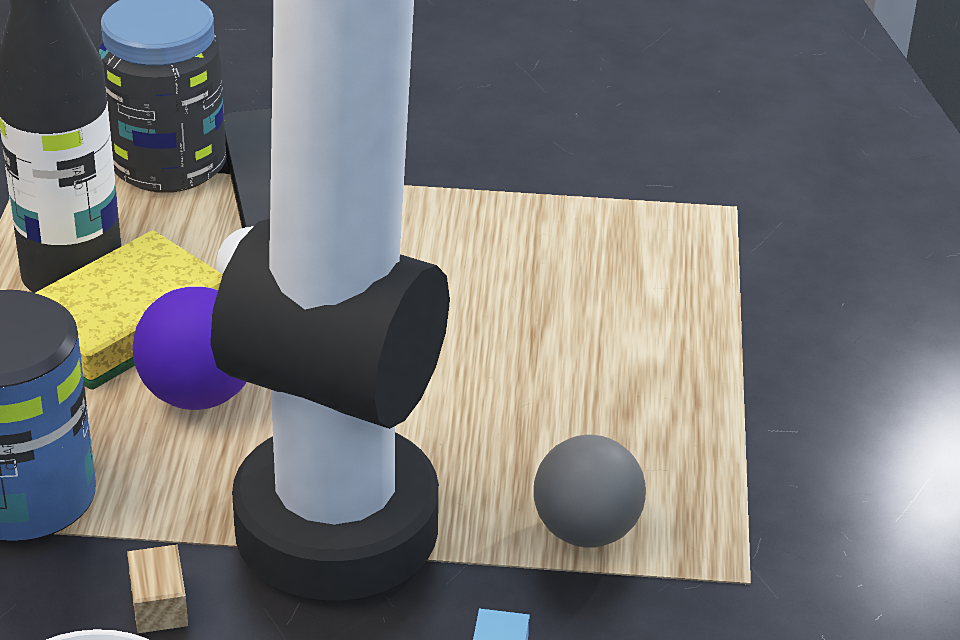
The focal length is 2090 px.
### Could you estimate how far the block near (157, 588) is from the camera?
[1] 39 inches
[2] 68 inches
[1]

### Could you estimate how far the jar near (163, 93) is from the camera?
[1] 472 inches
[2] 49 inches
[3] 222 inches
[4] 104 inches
[2]

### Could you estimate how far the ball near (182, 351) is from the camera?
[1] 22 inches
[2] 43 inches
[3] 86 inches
[2]

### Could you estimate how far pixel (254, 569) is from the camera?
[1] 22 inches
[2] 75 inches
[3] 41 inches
[3]

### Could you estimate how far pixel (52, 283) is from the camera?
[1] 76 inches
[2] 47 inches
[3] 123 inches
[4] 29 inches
[2]

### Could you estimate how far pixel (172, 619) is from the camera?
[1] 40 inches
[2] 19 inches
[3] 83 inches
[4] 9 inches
[1]

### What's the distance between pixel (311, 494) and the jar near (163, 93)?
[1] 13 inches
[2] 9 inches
[1]

